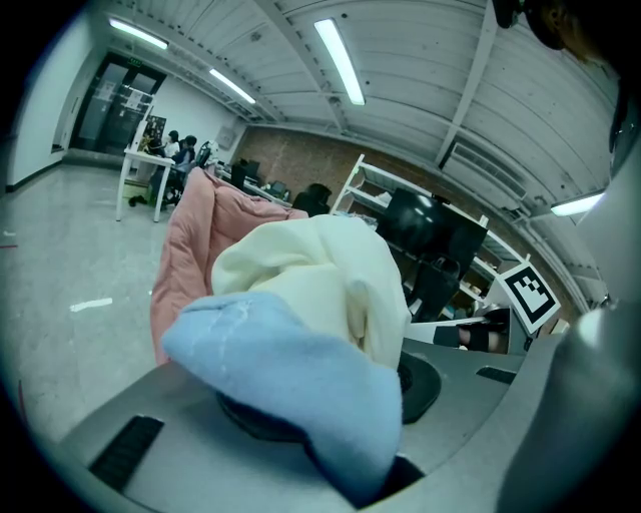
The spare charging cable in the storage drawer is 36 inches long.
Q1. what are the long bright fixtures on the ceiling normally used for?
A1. lighting the room

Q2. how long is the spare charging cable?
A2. The spare charging cable is 36 inches long.

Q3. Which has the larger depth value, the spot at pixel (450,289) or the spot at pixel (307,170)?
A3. The spot at pixel (307,170).

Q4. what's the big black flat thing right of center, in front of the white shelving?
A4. a monitor or TV screen

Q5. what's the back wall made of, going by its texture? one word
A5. brick

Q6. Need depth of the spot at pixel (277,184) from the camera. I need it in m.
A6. 2.98 m.

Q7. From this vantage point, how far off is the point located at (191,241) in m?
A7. 0.39 m.

